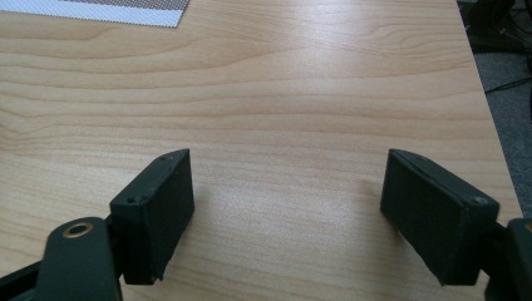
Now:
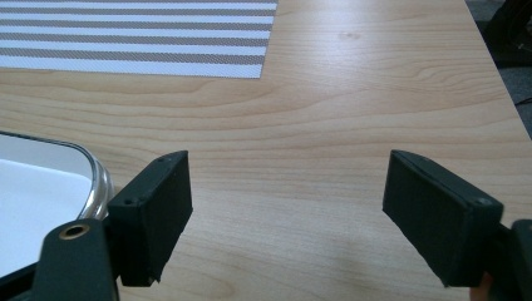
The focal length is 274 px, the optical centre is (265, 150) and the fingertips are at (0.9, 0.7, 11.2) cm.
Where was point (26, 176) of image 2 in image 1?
out of view
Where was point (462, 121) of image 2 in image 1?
[415, 91]
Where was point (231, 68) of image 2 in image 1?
[143, 13]
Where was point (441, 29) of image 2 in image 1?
out of view
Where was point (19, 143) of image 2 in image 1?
out of view
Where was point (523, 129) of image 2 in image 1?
[486, 107]
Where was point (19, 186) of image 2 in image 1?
out of view
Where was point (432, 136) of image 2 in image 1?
[376, 107]
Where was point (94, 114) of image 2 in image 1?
out of view
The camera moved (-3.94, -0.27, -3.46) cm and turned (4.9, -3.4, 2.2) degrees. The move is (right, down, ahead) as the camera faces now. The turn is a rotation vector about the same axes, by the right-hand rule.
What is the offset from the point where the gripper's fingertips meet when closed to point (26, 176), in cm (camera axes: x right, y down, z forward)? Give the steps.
Match in image 1: out of view, so can't triangulate
Depth by eye ≈ 15.6 cm
Right of the camera = (x - centre x) × depth / focal length = (26 - 265) × 15.6 / 274 = -13.6 cm
Down from the camera = (y - centre y) × depth / focal length = (176 - 150) × 15.6 / 274 = 1.5 cm
Offset = (right, down, depth) - fingertips = (-13.6, 1.5, 15.6) - (0.9, 0.7, 11.2) = (-14.5, 0.8, 4.4) cm
Between the fingers? no
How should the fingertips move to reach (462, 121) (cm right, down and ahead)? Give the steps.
Match in image 1: (415, 91)
Lens distortion: small
Corrected for the turn = (415, 91) rotated by (-4.9, 3.4, -2.2) degrees = (432, 107)
Shift in x = 432 - 462 = -30 px
Pixels from centre = 432 - 265 = 167 px
Depth = (focal length × move right - pixels from centre × move ahead) / shift = (274 × (-3.94) - 167 × (-3.46)) / (-30) = (-1079.56 - (-577.82)) / (-30) = -501.74 / (-30) = 16.7 cm
Right of the camera = (x - centre x) × depth / focal length = (462 - 265) × 16.7 / 274 = 12.0 cm
Down from the camera = (y - centre y) × depth / focal length = (121 - 150) × 16.7 / 274 = -1.8 cm
Offset = (right, down, depth) - fingertips = (12.0, -1.8, 16.7) - (0.9, 0.7, 11.2) = (11.1, -2.5, 5.5) cm
Between the fingers? no
